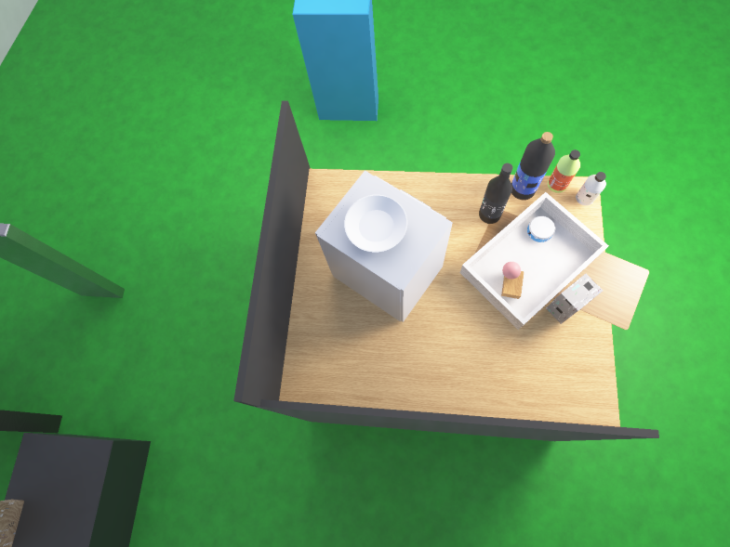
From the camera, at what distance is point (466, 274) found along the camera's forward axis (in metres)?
1.601

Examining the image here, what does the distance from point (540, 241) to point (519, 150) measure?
1.097 metres

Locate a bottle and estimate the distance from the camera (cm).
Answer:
(564,172), 159.3 cm

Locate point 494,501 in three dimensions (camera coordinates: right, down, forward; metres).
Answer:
(0.533, 0.943, 2.044)

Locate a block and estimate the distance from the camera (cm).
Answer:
(512, 287), 157.6 cm

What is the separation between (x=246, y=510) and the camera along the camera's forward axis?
2099 mm

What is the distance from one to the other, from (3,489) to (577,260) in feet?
8.477

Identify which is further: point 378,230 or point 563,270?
point 563,270

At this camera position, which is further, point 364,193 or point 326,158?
point 326,158

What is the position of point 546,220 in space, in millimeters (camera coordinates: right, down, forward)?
(601, -176, 1639)

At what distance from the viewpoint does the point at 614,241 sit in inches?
93.57

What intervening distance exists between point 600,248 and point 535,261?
0.648 ft

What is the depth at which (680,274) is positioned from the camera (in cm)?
230.2

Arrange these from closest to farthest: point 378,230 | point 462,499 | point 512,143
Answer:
point 378,230 < point 462,499 < point 512,143

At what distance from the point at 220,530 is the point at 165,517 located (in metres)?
0.253

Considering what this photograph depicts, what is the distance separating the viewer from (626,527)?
1980mm

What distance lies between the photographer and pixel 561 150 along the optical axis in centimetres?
255.9

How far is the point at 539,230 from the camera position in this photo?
162.9 cm

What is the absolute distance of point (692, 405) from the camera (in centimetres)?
211.3
